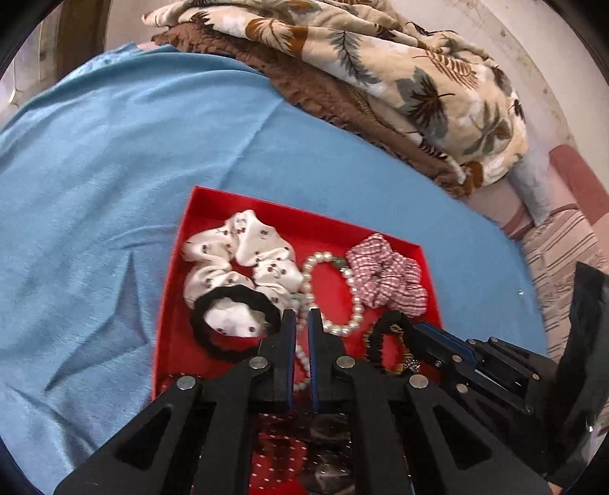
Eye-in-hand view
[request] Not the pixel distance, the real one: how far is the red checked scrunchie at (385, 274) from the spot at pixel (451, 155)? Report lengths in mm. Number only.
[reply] 413
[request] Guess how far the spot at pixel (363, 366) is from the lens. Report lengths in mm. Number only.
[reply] 76
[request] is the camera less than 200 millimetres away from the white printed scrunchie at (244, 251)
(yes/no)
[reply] Yes
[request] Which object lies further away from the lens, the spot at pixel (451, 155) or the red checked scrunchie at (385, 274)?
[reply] spot at pixel (451, 155)
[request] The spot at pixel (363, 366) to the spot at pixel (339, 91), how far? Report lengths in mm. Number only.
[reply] 437
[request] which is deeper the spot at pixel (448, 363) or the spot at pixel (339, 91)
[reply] spot at pixel (339, 91)
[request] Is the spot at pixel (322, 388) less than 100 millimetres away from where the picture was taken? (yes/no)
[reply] Yes
